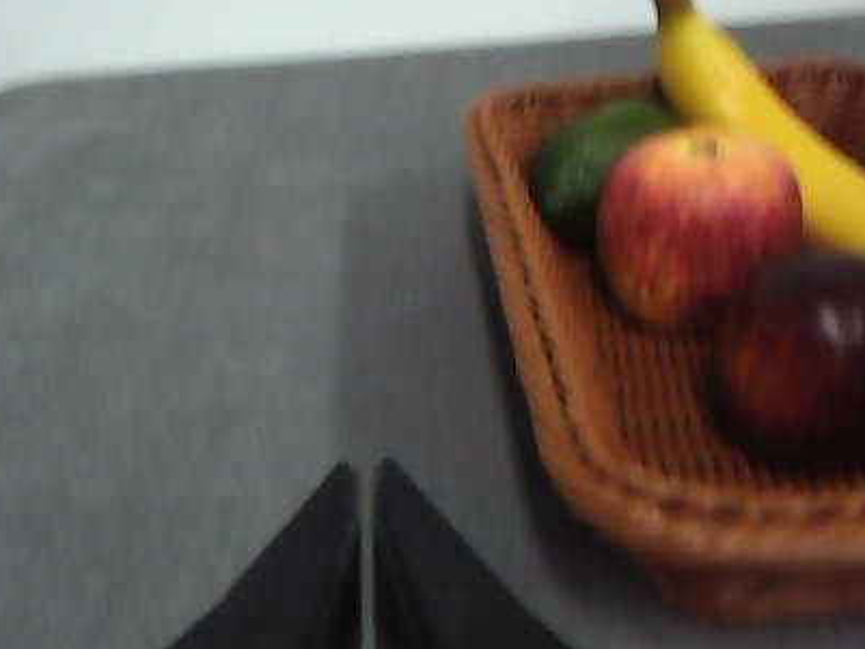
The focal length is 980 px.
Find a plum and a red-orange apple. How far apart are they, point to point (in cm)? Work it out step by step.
Plum: at (833, 350), depth ≈ 26.2 cm
Red-orange apple: at (699, 201), depth ≈ 32.4 cm
Offset across the image ≈ 4.6 cm
Depth offset = 32.4 - 26.2 = 6.2 cm
Total distance = √(offset across the image² + depth offset²) = √(4.6² + 6.2²) = 7.7 cm
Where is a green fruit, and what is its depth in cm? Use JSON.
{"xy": [570, 169], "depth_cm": 39.3}
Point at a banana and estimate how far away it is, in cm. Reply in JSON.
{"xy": [857, 212], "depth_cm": 35.1}
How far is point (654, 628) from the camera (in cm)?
25.9
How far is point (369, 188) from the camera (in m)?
0.515
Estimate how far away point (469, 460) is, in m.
0.322
